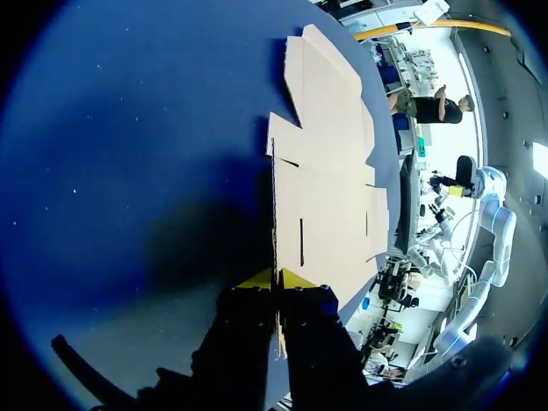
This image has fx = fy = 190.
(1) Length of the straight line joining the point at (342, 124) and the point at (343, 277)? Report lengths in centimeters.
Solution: About 21.5 centimeters.
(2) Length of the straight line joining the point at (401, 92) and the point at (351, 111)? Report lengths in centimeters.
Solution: About 428.0 centimeters.
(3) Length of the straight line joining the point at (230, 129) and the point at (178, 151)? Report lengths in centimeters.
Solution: About 4.1 centimeters.
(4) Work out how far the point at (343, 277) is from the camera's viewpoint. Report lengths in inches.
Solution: About 9.2 inches.
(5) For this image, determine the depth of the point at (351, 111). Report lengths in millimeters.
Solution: About 257 millimeters.
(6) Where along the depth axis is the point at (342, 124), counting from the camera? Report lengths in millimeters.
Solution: About 231 millimeters.
